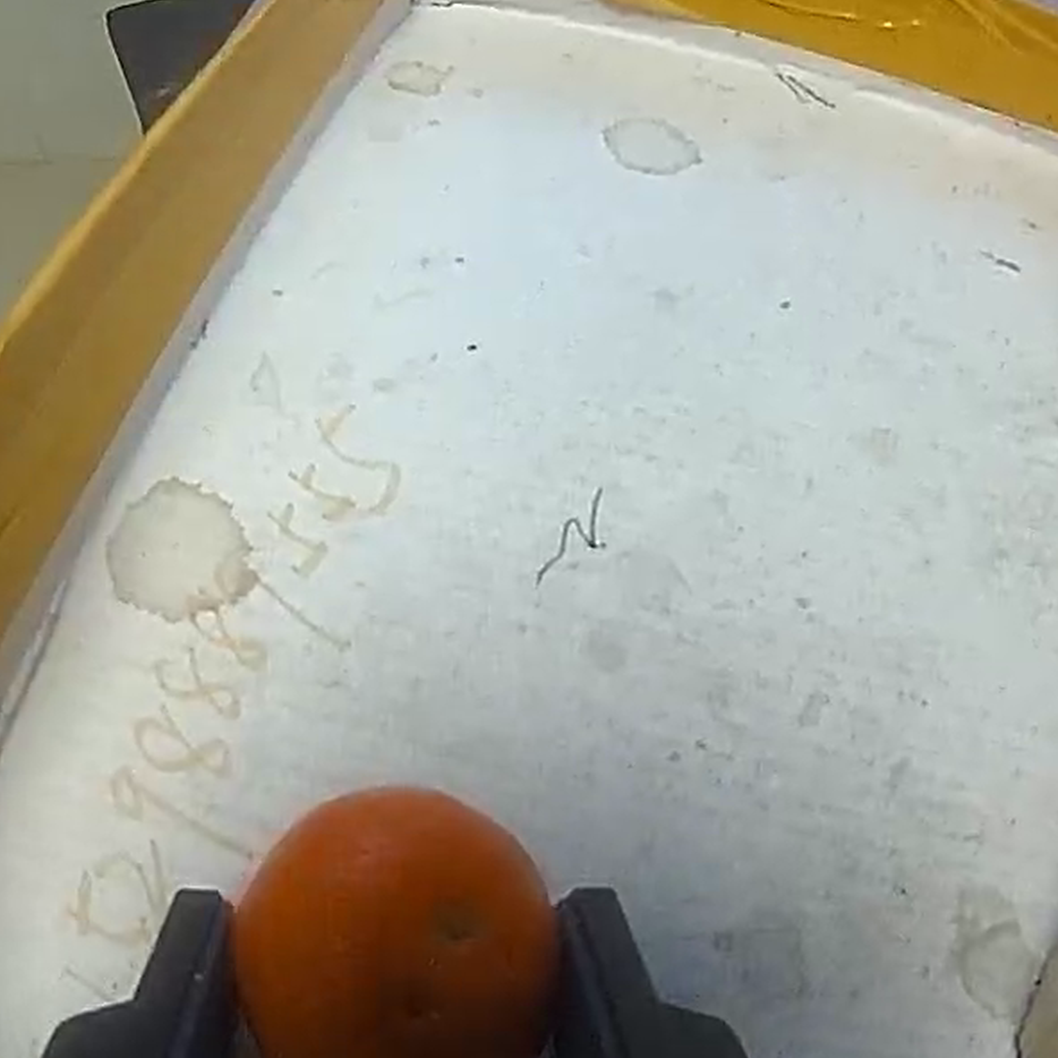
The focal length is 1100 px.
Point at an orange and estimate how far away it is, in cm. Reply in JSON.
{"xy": [389, 940], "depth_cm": 9.9}
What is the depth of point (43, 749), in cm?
14.1
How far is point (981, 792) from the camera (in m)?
0.140
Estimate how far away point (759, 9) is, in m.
0.237
